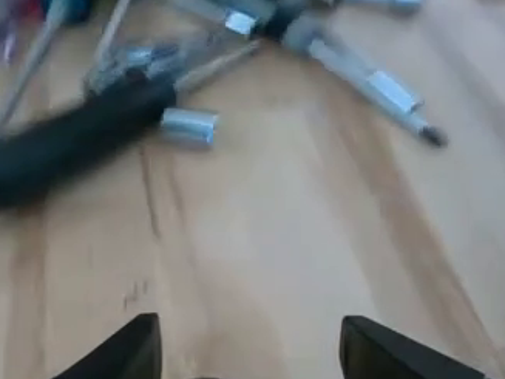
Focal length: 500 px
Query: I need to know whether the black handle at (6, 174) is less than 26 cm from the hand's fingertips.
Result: Yep
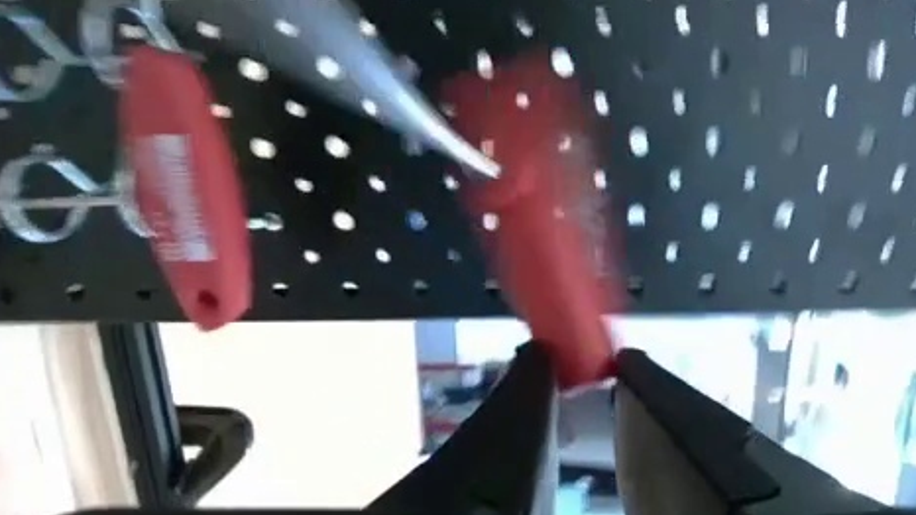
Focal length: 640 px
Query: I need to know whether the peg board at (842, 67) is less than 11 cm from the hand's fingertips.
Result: Nope
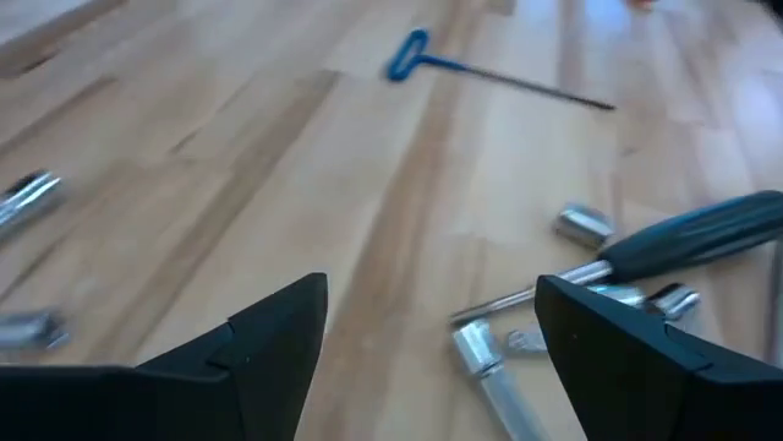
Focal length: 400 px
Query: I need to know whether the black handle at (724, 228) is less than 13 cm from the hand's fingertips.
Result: Nope
